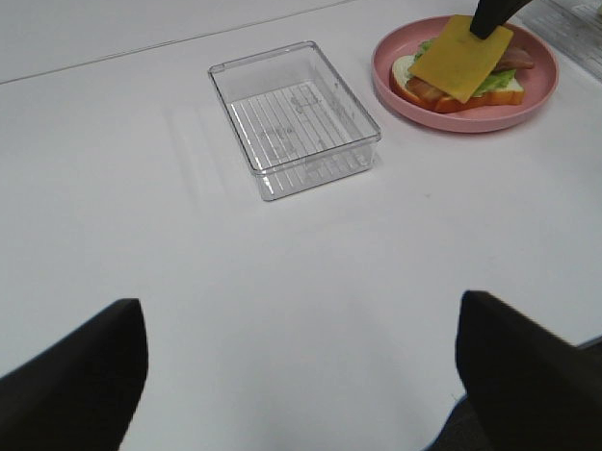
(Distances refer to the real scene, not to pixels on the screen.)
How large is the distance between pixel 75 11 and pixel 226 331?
635mm

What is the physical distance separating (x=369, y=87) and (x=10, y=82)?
0.480 metres

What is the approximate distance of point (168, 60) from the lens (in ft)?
2.123

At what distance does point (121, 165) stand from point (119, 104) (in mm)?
114

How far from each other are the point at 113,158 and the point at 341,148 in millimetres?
260

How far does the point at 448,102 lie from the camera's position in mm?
523

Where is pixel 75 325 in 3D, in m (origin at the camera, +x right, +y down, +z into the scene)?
(-0.188, 0.083, 0.403)

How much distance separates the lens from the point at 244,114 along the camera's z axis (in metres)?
0.564

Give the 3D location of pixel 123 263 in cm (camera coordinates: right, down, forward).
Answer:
(-16.3, 3.4, 44.0)

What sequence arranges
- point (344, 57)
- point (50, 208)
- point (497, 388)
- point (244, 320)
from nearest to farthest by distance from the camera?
point (497, 388) < point (244, 320) < point (50, 208) < point (344, 57)

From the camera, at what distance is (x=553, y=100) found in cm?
54.7

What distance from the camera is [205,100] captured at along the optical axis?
23.05 inches

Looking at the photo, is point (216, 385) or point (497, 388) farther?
point (216, 385)

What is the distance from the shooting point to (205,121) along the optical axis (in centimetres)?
56.0

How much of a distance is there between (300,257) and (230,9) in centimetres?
47.9

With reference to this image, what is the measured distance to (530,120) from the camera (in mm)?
527

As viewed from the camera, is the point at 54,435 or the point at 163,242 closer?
the point at 54,435

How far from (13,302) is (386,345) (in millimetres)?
322

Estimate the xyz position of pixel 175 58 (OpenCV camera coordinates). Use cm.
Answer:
(-17.3, -23.2, 65.0)

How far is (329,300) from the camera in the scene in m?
0.403

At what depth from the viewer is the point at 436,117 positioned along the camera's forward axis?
50.5cm

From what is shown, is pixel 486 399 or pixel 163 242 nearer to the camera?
pixel 486 399

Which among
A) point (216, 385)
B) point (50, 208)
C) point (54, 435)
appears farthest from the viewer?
point (50, 208)
